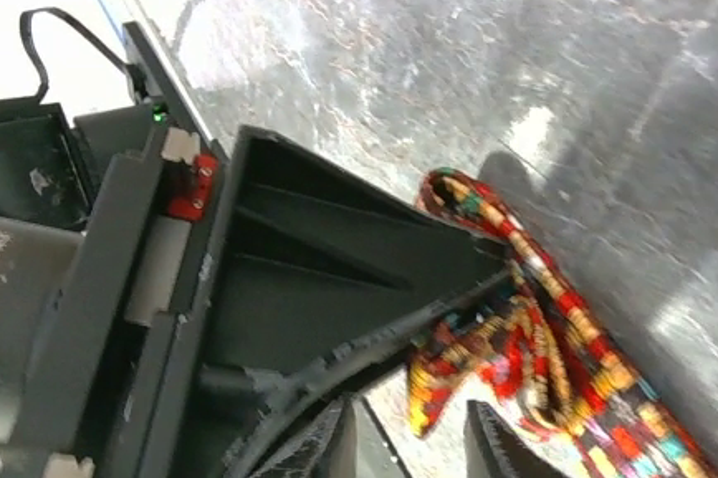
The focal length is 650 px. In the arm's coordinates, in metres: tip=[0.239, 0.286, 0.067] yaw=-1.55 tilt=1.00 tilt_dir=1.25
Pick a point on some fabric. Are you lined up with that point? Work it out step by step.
Fabric: pixel (558, 376)
Spot straight below the gripper: (560, 346)
Offset right in the image ≈ 0.003 m
Offset up in the image ≈ -0.007 m
Image right, in the arm's axes = (cos(yaw), sin(yaw)) = (cos(-1.55), sin(-1.55)) = (0.021, -1.000)
Image up, in the arm's axes = (-sin(yaw), cos(yaw)) = (1.000, 0.021)
Move = offset right × image right + offset up × image up = 0.003 × (0.021, -1.000) + (-0.007) × (1.000, 0.021) = (-0.007, -0.003) m
Target = tip + move = (0.239, 0.286) + (-0.007, -0.003) = (0.232, 0.283) m
Length of the move = √((-0.007)² + (-0.003)²) = 0.008 m
Lined up (within 0.02 m)? 0.008 < 0.02, so yes
